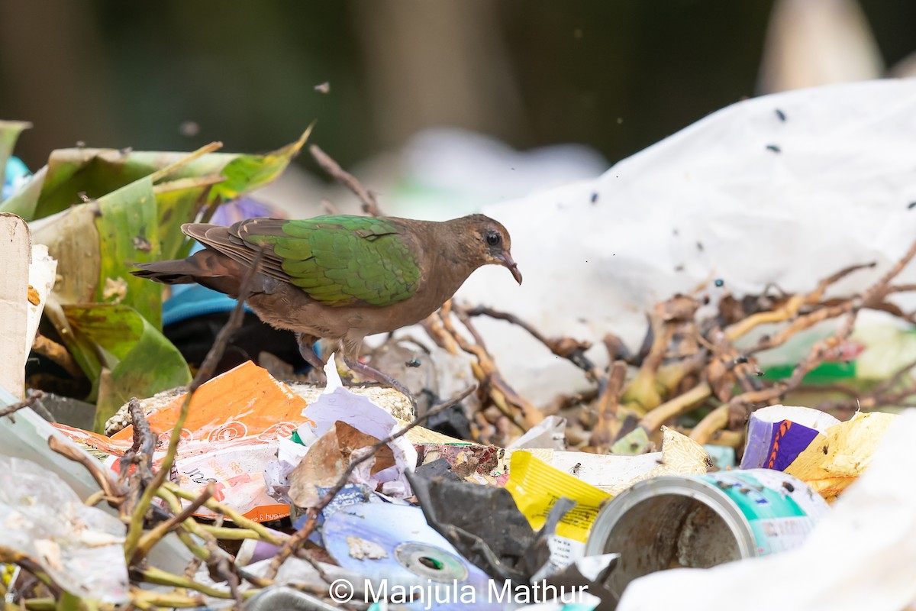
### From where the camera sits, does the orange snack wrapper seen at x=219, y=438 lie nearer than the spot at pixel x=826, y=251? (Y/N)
Y

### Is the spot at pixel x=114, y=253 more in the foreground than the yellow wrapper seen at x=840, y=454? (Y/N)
N

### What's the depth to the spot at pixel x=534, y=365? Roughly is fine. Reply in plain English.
In this image, the depth of the spot at pixel x=534, y=365 is roughly 1365 millimetres.

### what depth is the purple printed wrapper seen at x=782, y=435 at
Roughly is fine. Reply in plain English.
Looking through the camera, the purple printed wrapper seen at x=782, y=435 is about 937 millimetres away.

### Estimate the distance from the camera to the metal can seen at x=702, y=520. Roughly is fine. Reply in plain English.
The metal can seen at x=702, y=520 appears at a camera distance of 830 millimetres.

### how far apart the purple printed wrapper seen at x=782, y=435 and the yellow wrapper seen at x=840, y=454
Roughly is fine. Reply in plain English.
The vector from the purple printed wrapper seen at x=782, y=435 to the yellow wrapper seen at x=840, y=454 has a length of 54 millimetres.

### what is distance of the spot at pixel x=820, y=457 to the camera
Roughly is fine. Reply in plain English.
Relative to the camera, the spot at pixel x=820, y=457 sits at a depth of 896 millimetres.

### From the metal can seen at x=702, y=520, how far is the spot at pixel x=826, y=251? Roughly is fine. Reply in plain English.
Going straight from the metal can seen at x=702, y=520 to the spot at pixel x=826, y=251 covers 632 millimetres.

